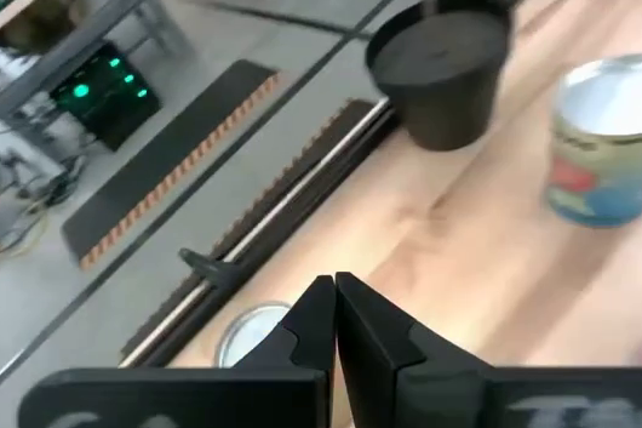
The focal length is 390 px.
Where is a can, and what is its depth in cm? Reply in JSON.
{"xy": [615, 110], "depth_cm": 22.8}
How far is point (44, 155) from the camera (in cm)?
254.0
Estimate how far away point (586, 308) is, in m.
0.265
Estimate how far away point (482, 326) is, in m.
0.286
